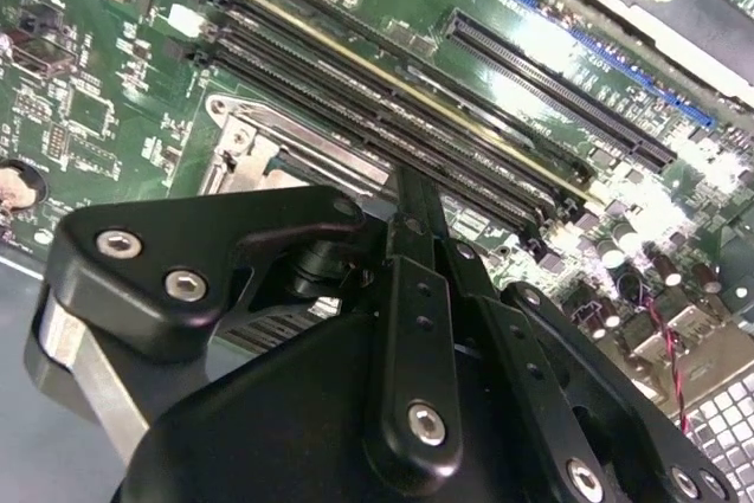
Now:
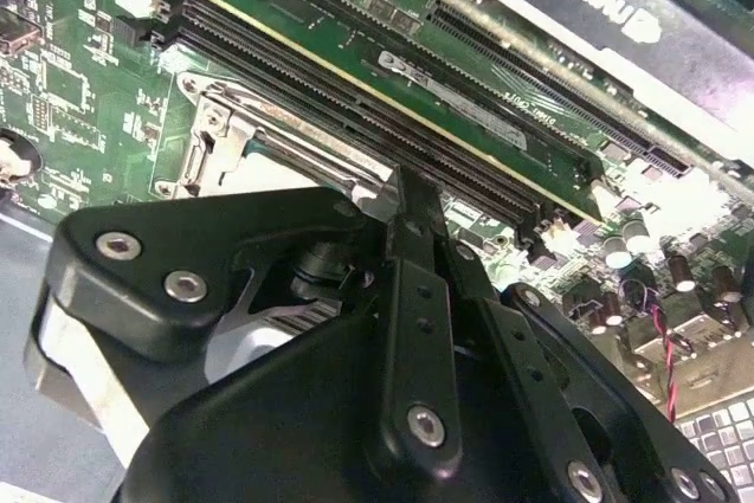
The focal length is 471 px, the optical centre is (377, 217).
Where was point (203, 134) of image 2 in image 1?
[226, 154]
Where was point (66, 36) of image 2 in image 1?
[100, 63]
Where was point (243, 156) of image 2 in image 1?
[264, 175]
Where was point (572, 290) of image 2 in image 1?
[570, 298]
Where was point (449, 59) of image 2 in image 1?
[460, 79]
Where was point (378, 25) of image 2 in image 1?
[398, 48]
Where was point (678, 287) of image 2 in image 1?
[667, 280]
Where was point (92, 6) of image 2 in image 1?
[132, 35]
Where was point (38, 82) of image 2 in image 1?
[61, 109]
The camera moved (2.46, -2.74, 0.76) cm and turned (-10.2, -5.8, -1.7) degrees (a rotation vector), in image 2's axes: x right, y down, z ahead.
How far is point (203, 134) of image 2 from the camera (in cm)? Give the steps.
In image 1: (226, 154)
Lens distortion: small
Corrected for the turn = (226, 154) rotated by (10.2, 5.8, 1.7) degrees = (275, 65)
Shift in x = 275 - 203 = 72 px
Pixels from centre = 275 - 377 = -102 px
Depth = (focal length · move right - pixels from centre · move ahead) / shift = (471 · 2.46 - (-102) · 0.76) / 72 = (1158.66 - (-77.52)) / 72 = 1236.18 / 72 = 17.2 cm
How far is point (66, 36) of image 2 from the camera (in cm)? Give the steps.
In image 1: (100, 63)
Lens distortion: small
Corrected for the turn = (100, 63) rotated by (10.2, 5.8, 1.7) degrees = (148, -33)
Shift in x = 148 - 66 = 82 px
Pixels from centre = 148 - 377 = -229 px
Depth = (focal length · move right - pixels from centre · move ahead) / shift = (471 · 2.46 - (-229) · 0.76) / 82 = (1158.66 - (-174.04)) / 82 = 1332.7 / 82 = 16.3 cm
